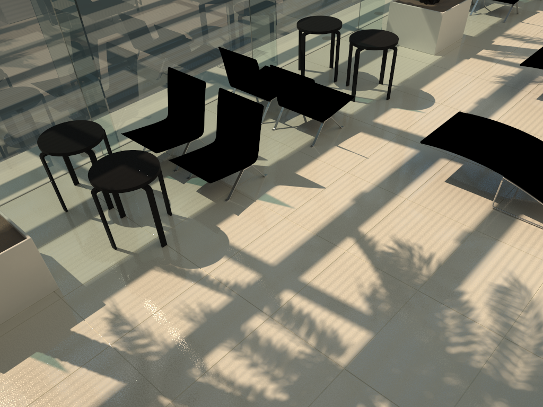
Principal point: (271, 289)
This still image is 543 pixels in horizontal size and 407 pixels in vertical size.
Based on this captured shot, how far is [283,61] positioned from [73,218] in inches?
182

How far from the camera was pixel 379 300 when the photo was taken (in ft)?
13.8

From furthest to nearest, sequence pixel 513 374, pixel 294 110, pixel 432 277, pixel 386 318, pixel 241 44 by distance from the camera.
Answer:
pixel 241 44
pixel 294 110
pixel 432 277
pixel 386 318
pixel 513 374

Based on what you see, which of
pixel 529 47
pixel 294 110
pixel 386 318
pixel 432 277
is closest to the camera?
pixel 386 318

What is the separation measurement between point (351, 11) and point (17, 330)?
780 cm

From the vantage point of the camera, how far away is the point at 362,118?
6.49 meters

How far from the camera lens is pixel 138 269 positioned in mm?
4597

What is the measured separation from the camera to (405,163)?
18.7 ft

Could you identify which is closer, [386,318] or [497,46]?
[386,318]

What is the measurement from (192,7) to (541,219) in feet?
16.3

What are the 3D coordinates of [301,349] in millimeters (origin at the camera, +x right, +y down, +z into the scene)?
(252, 505, 3885)

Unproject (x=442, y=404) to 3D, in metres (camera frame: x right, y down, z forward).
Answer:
(1.30, 0.87, 3.50)

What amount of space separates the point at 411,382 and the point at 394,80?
215 inches

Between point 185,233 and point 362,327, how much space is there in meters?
2.16

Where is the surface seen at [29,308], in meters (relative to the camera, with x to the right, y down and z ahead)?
(-2.25, 0.17, 4.30)

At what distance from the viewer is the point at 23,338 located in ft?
13.3

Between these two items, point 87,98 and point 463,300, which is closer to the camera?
point 463,300

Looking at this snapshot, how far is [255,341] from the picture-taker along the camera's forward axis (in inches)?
156

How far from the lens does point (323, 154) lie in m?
5.90

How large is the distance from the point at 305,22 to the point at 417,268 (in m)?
4.64

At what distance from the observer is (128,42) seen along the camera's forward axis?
5.56 meters

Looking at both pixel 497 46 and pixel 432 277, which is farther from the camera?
pixel 497 46

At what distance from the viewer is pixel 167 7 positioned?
5.72 meters
